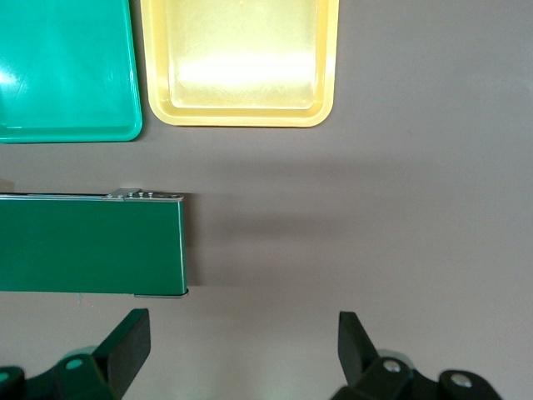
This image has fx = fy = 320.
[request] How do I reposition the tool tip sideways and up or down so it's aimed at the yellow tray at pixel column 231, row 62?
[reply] 40 mm to the left and 225 mm up
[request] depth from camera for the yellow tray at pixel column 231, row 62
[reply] 471 mm
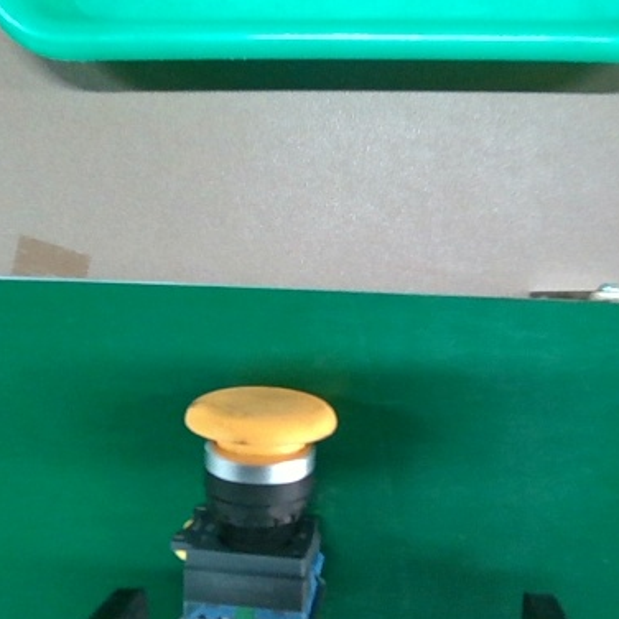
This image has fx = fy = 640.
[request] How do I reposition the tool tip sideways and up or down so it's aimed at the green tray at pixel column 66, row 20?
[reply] 99 mm to the left and 177 mm up
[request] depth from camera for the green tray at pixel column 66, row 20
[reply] 221 mm
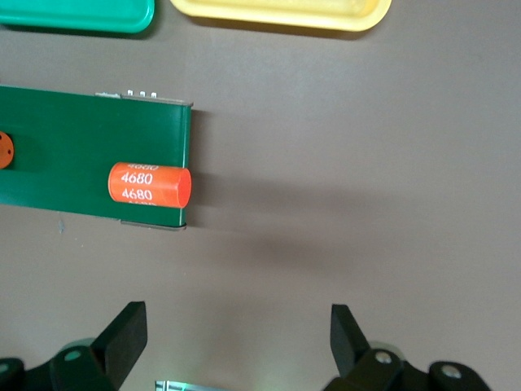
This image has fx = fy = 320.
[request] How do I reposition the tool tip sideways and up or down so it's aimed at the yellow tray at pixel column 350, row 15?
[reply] 119 mm to the right and 250 mm up
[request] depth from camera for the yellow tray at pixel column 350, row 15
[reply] 375 mm
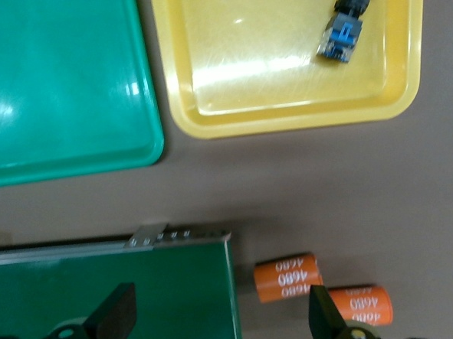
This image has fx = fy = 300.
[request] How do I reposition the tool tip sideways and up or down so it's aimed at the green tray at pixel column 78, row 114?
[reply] 181 mm to the left and 120 mm up
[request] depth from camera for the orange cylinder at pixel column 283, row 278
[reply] 356 mm
